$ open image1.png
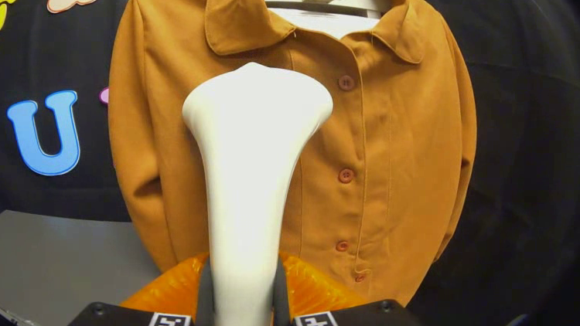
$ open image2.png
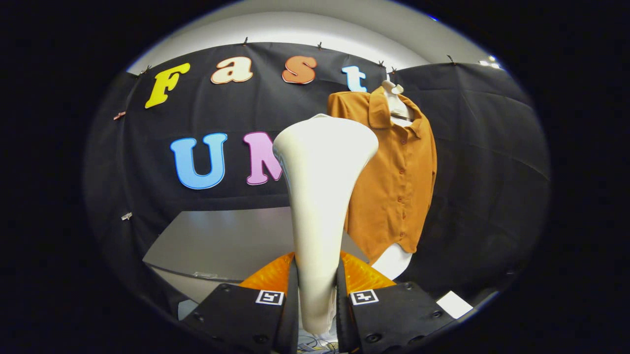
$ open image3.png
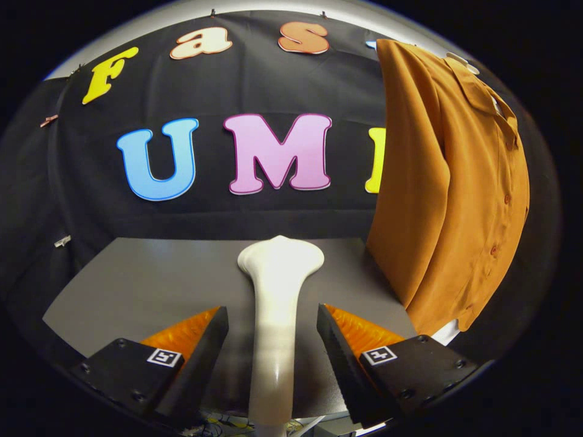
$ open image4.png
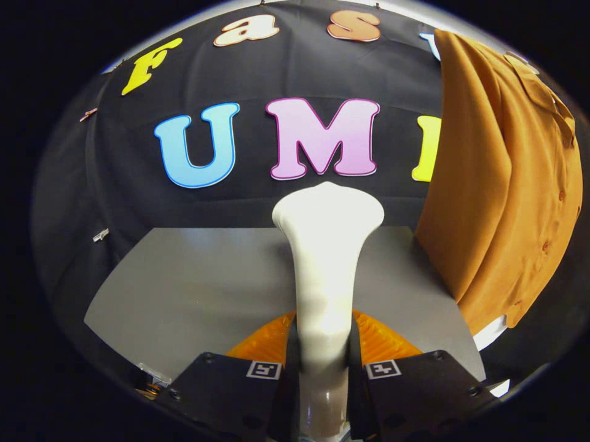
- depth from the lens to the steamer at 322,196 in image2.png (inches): 4.3
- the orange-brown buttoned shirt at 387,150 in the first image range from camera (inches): 9.4
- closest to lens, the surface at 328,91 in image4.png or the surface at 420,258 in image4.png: surface at 420,258 in image4.png
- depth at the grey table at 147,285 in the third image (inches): 8.5
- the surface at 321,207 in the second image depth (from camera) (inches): 4.3
